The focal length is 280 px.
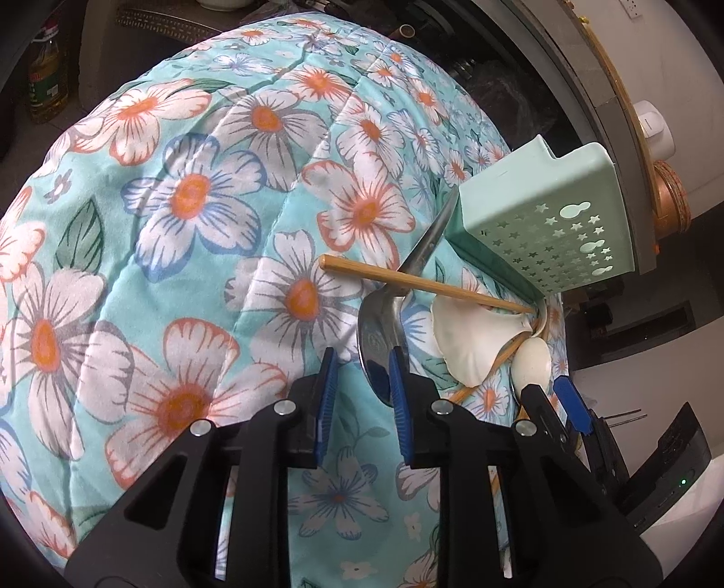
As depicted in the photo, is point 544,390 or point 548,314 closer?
point 544,390

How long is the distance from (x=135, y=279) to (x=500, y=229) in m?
0.221

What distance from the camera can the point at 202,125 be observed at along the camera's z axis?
0.321 ft

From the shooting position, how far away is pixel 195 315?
0.277ft

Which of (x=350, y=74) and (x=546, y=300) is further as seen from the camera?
(x=546, y=300)

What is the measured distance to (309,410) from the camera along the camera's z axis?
0.254 feet

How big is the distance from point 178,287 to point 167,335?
0.018m

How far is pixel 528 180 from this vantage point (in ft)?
0.497

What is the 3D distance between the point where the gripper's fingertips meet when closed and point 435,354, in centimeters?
4.9

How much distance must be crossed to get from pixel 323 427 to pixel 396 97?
26.2 cm

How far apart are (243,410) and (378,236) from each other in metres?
0.112

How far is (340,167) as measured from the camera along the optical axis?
5.66 inches

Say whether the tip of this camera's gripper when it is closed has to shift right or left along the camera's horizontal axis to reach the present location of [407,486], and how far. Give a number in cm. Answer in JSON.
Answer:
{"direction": "right", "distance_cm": 2.2}

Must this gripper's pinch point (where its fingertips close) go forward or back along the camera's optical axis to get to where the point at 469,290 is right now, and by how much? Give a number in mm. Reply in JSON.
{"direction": "forward", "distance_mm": 49}

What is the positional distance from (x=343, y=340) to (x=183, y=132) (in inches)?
4.83

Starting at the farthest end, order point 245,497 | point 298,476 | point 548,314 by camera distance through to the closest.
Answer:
point 548,314, point 298,476, point 245,497

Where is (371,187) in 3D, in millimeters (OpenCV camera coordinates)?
(5, -58, 153)

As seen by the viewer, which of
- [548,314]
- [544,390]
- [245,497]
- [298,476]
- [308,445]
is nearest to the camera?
[245,497]

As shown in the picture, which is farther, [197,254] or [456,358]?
[456,358]

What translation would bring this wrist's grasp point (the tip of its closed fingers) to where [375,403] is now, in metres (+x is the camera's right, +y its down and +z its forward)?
(0.006, 0.017, -0.012)

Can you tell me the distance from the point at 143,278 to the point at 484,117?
0.461m

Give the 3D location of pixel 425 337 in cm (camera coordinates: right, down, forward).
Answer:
(3.5, 2.8, 15.4)

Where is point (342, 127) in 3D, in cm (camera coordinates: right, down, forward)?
(-1.3, -9.7, 14.8)

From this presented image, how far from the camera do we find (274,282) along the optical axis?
0.350 feet

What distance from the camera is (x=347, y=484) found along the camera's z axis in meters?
0.098

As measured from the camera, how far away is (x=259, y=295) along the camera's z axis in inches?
3.98

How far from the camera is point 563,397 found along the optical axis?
7.16 inches
